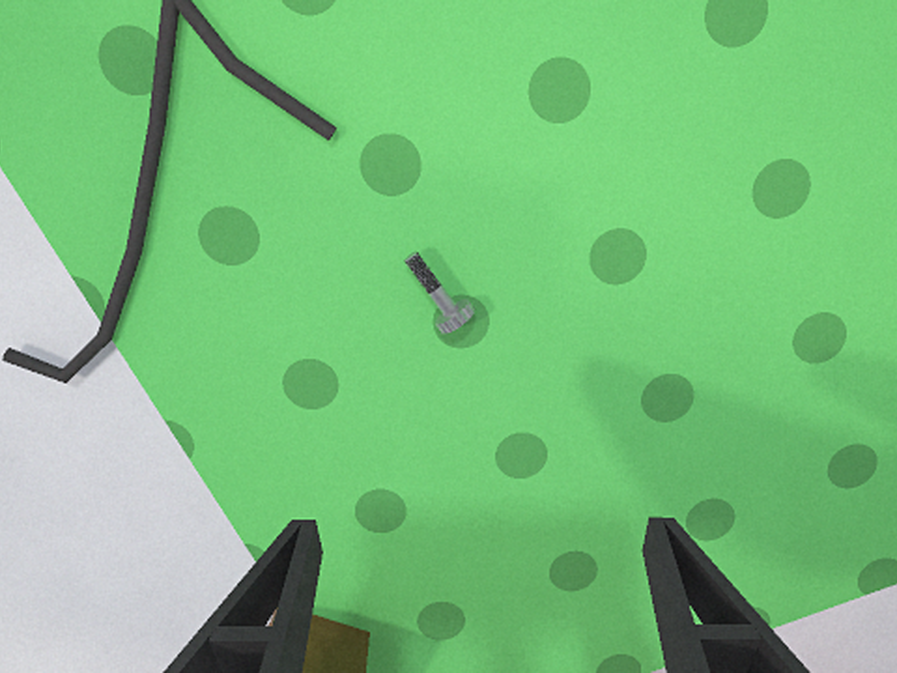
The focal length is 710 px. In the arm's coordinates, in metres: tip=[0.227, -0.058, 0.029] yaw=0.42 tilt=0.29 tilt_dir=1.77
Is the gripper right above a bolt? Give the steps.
Bolt: at (440, 296)
Where the gripper would land: (460, 352)
Offset right in the picture ≈ -0.004 m
Offset up in the picture ≈ 0.017 m
Picture right, in the arm's axes = (cos(yaw), sin(yaw)) = (cos(0.42), sin(0.42)) = (0.913, 0.408)
Picture up, in the arm's axes = (-sin(yaw), cos(yaw)) = (-0.408, 0.913)
Move = offset right · picture right + offset up · picture up = -0.004 · (0.913, 0.408) + 0.017 · (-0.408, 0.913) = (-0.011, 0.014) m
Target = tip + move = (0.227, -0.058) + (-0.011, 0.014) = (0.216, -0.044) m
Length of the move = √((-0.011)² + 0.014²) = 0.018 m
Lined up (within 0.02 m)? 0.018 < 0.02, so yes
